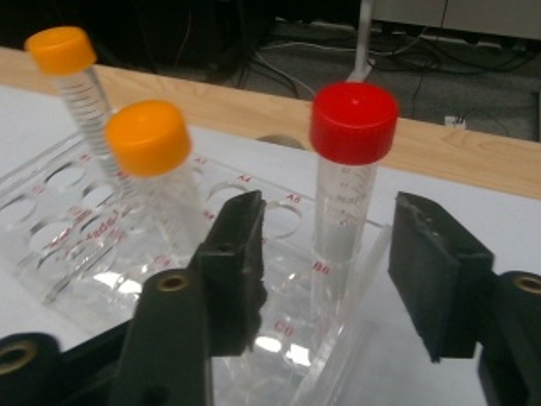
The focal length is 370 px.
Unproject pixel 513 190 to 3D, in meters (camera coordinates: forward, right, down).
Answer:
(0.260, 0.179, -0.009)

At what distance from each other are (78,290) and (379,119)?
119mm

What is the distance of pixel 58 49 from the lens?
0.139 metres

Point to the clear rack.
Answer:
(36, 229)

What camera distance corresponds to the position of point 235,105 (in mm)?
366

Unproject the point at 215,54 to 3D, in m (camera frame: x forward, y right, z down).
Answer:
(1.531, -0.225, -0.612)

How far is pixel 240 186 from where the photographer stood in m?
0.155

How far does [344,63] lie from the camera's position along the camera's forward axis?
1.710 metres

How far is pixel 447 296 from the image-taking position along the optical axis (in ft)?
0.230

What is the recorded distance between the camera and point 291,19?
6.624ft

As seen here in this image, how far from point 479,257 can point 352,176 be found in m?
0.036

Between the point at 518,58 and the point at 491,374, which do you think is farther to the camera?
the point at 518,58

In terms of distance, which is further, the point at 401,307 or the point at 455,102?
the point at 455,102

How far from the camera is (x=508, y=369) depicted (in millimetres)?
61

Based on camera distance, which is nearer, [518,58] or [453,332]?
[453,332]

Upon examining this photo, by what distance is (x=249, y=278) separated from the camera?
76 millimetres

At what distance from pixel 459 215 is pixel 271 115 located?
0.642 feet

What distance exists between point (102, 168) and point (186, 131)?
86mm

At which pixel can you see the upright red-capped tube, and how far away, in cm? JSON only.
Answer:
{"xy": [349, 185], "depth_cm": 9.5}
